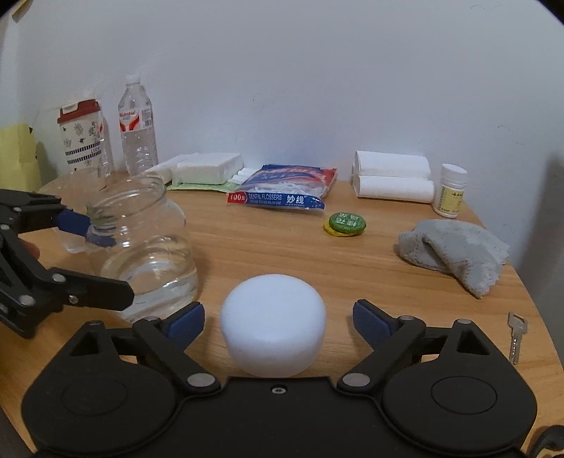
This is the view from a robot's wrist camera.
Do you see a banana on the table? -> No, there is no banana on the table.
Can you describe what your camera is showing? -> A wooden table against a pale wall holds a white rounded object between two black gripper pads, with a clear glass jar, a plastic bottle, a patterned cup, a blue and red packet, white rolls, a grey cloth and a key around it.
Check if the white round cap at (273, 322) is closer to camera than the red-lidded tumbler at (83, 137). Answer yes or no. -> yes
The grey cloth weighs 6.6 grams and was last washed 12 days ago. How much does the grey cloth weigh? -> The grey cloth weighs 6.6 grams.
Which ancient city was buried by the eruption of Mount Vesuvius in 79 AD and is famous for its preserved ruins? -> Pompeii was buried by that eruption.
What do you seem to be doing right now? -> I seem to be lining up my gripper to grasp the white rounded object.
